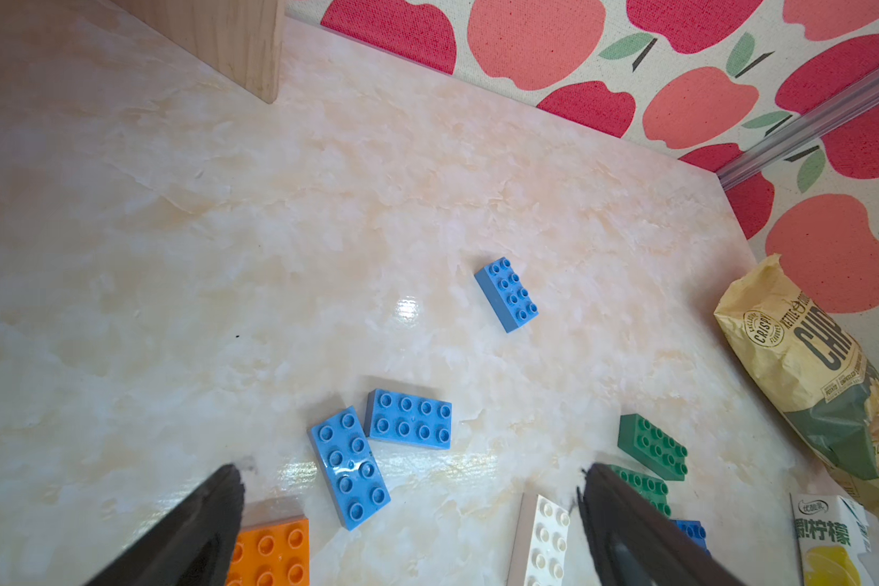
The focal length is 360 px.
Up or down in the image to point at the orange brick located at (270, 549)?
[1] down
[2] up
[1] down

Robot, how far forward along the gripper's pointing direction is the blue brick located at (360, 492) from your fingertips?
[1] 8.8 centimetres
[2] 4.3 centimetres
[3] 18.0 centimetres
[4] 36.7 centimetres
[1] 8.8 centimetres

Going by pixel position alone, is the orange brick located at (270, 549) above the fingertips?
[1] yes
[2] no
[2] no

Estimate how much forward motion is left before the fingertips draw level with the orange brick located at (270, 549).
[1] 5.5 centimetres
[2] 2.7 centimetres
[1] 5.5 centimetres

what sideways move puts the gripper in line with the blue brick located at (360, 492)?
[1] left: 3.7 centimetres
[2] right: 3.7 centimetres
[1] left: 3.7 centimetres

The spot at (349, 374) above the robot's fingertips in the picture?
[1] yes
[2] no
[1] yes

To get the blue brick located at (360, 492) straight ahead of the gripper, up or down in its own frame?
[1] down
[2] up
[1] down

